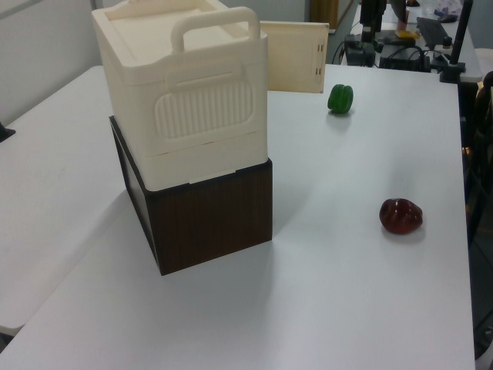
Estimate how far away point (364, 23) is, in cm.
103.8
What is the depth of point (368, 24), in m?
1.04
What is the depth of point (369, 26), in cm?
105.3
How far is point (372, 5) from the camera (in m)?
1.02
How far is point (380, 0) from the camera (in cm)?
104.8
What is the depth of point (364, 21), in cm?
103.7
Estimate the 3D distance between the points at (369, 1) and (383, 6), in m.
0.10
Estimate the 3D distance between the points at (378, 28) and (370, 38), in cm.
9.3
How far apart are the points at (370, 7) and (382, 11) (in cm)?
11.3
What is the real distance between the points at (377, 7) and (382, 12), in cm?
8.0
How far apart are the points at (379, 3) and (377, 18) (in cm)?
8.8
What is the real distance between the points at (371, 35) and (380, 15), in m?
0.10
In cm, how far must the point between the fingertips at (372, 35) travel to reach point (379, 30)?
4.3
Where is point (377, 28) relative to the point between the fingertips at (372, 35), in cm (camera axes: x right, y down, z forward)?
1.9, -2.8, 2.8
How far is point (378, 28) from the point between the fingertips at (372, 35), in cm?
4.4
